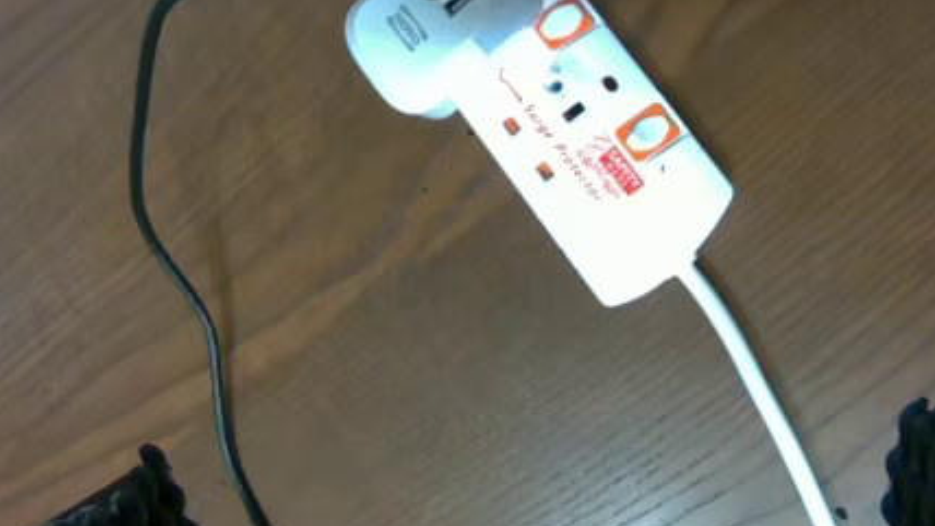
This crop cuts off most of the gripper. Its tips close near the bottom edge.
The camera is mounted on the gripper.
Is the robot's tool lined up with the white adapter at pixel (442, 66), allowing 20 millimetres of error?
No.
